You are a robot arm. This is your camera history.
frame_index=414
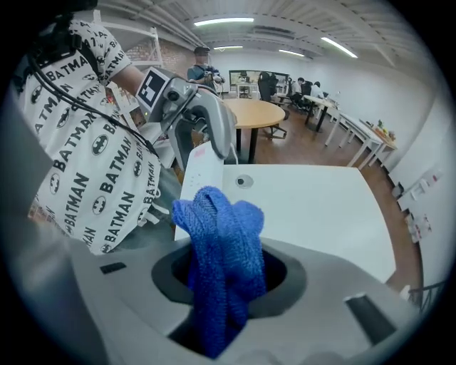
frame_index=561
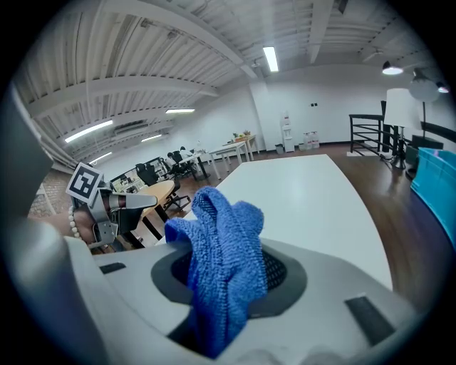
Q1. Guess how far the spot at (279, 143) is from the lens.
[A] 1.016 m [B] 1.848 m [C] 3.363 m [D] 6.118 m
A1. C

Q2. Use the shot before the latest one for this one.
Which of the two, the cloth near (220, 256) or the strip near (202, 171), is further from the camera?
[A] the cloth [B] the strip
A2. B

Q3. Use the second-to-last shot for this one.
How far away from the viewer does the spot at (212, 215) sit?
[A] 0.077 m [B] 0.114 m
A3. A

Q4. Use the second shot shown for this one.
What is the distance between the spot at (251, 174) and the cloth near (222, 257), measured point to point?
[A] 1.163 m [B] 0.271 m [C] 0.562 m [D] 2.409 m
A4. C

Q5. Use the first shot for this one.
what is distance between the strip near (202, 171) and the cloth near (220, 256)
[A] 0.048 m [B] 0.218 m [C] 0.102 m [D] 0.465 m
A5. C

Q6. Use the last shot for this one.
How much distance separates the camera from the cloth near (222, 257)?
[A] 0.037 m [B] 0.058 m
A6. B

